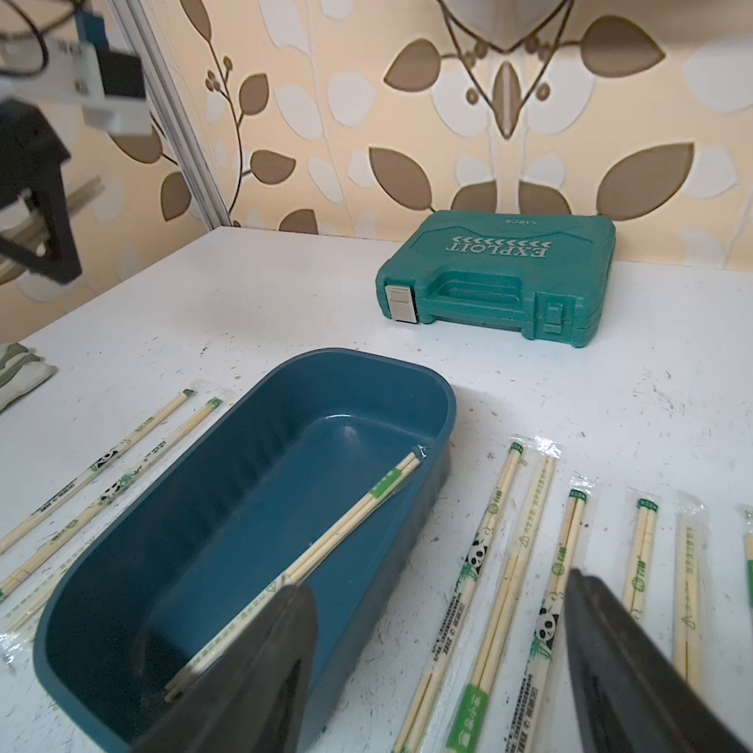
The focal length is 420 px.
Input: Which way across the photo must the smooth plastic tray at pixel (303, 445) be dragged so that it reaches the green tool case at pixel (487, 270)? Answer right or left.
Output: Right
Input: Would the gripper's fingertips be past the green tool case at pixel (487, 270) after a 22 cm push forward? Reply YES or NO.
Output: NO
Input: To reach the green tool case at pixel (487, 270) in this image, which way should the smooth plastic tray at pixel (303, 445) go vertically?
Output: Up
